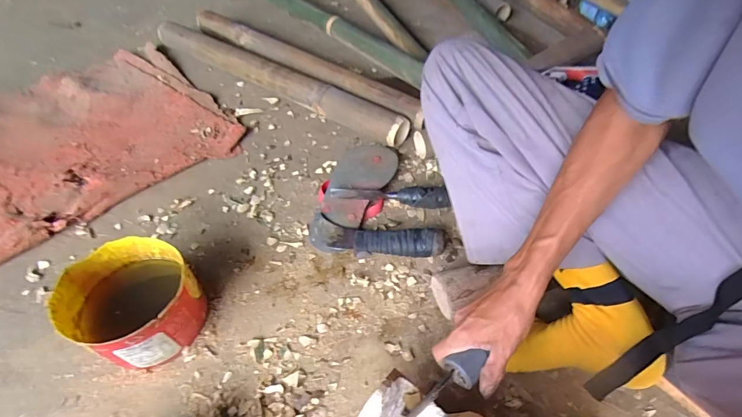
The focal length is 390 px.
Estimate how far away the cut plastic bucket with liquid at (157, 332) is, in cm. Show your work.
Edges: (46, 303), (207, 302)
Physical span ≈ 21.3 cm
Span in the image = sqrt((207 - 46)^2 + (303 - 302)^2) = 161 px
Depth = focal length * physical span / span in the image = 390 * 21.3 / 161 = 51.6 cm
